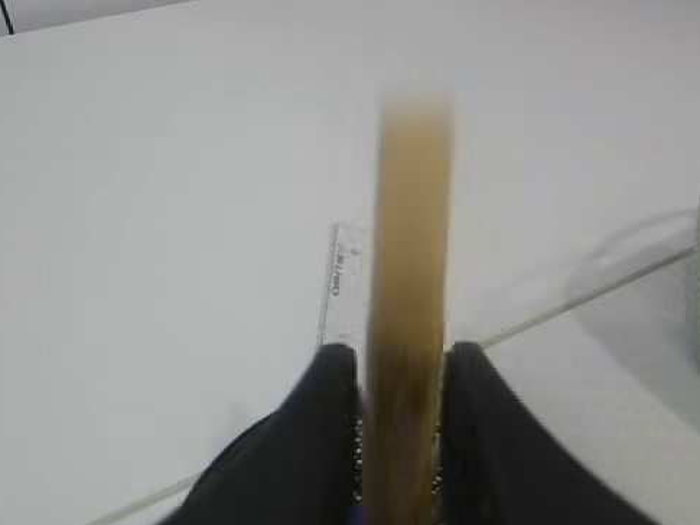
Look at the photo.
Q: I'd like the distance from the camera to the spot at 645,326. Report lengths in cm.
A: 33.1 cm
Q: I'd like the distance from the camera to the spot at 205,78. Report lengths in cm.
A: 58.7 cm
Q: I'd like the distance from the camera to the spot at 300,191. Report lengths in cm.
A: 44.5 cm
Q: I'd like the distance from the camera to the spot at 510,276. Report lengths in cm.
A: 36.6 cm
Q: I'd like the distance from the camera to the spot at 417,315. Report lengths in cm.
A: 10.2 cm
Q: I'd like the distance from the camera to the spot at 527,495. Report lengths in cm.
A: 7.6 cm
